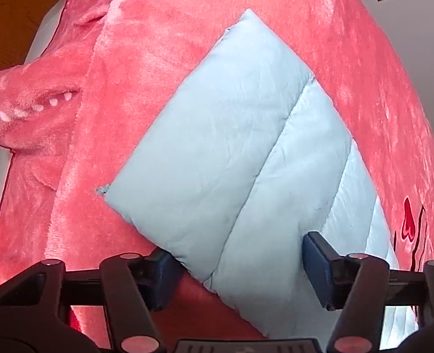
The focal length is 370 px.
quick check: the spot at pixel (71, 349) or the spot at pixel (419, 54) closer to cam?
Should be the spot at pixel (71, 349).
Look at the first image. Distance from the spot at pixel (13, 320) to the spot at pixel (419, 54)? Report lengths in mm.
The distance is about 1772 mm.
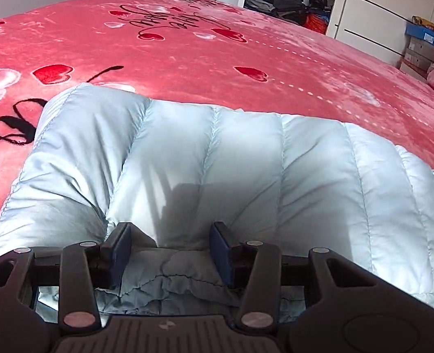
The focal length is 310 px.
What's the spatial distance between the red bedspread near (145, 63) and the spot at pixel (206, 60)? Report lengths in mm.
Roughly 95 mm in a straight line.
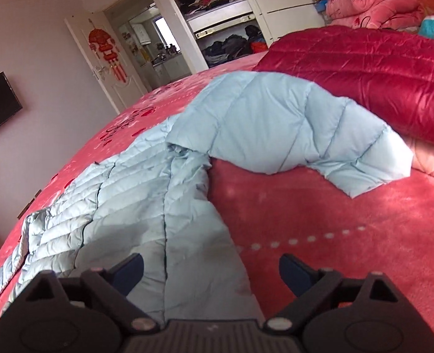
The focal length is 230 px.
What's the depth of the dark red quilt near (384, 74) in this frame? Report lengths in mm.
I'd estimate 167 mm.
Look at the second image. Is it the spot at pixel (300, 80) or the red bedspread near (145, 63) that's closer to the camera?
The red bedspread near (145, 63) is in front.
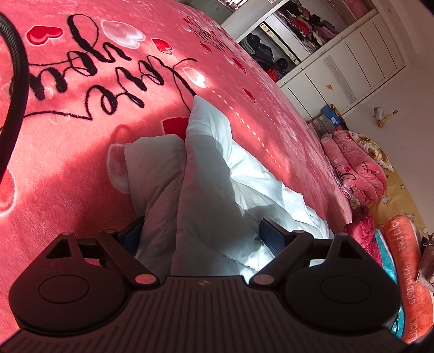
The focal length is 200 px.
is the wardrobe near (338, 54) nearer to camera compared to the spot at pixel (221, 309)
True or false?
false
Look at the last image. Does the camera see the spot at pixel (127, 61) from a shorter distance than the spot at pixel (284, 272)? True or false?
false
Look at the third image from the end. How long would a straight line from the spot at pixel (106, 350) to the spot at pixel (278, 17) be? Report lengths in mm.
I get 2458 mm.
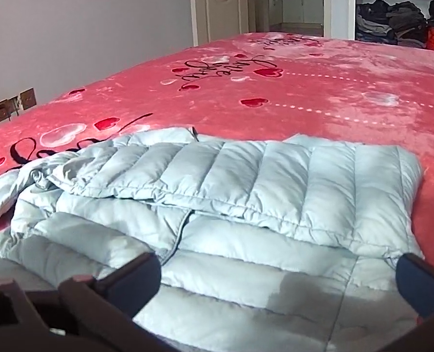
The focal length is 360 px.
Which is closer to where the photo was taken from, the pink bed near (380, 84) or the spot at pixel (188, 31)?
The pink bed near (380, 84) is closer to the camera.
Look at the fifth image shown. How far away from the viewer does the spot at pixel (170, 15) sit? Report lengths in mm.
Somewhere near 2238 mm.
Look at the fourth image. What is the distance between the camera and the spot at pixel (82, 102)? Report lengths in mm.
About 158 mm from the camera.
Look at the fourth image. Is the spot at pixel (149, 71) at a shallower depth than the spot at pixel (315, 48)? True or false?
true
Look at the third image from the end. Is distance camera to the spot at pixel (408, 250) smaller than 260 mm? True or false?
true
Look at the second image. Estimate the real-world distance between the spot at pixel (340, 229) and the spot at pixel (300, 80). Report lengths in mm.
Straight line: 368 mm.
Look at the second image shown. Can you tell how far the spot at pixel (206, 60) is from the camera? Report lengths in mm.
Maybe 412 mm.
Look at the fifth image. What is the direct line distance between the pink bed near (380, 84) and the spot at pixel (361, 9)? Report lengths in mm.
Just about 1809 mm.
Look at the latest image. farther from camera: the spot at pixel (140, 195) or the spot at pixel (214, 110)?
The spot at pixel (214, 110) is the farther one.
